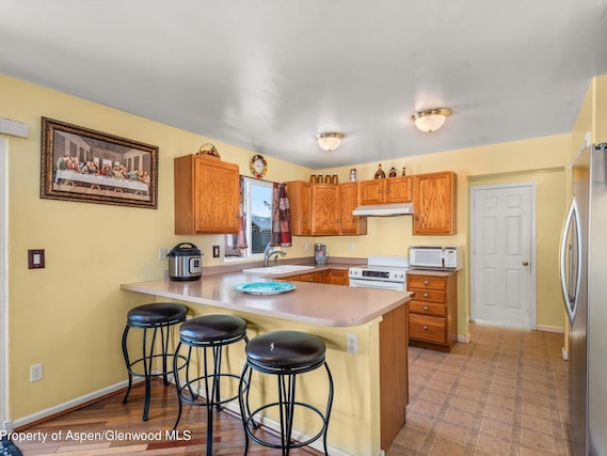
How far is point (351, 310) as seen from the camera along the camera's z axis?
169 cm

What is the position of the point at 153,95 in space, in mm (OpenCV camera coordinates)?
(-1156, -1016, 2371)

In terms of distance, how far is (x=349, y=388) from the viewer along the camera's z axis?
1811mm

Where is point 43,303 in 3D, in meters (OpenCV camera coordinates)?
(-1.87, 0.54, 2.20)

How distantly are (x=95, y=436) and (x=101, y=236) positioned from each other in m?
1.42

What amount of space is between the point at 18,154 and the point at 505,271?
5.37m

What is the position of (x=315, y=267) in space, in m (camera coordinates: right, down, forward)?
(0.16, 0.54, 4.27)

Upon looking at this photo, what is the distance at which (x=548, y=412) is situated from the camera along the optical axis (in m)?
2.31

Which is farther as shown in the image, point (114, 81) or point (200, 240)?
point (200, 240)

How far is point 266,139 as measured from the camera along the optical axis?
3483 millimetres

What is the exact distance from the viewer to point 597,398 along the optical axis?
142cm

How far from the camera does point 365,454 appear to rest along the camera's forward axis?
175cm

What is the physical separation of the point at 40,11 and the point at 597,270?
9.35ft

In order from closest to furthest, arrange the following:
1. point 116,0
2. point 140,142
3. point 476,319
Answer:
1. point 116,0
2. point 140,142
3. point 476,319

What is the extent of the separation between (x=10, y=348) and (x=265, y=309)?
181cm

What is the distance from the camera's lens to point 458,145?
149 inches

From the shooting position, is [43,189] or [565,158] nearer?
[43,189]

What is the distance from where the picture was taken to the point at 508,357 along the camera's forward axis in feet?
10.9

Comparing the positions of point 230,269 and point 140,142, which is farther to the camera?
point 230,269

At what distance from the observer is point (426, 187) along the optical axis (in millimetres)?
3933

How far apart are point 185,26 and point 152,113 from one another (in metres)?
1.36

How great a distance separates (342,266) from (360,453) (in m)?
2.88

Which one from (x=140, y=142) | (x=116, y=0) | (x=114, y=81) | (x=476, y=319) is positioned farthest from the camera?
(x=476, y=319)
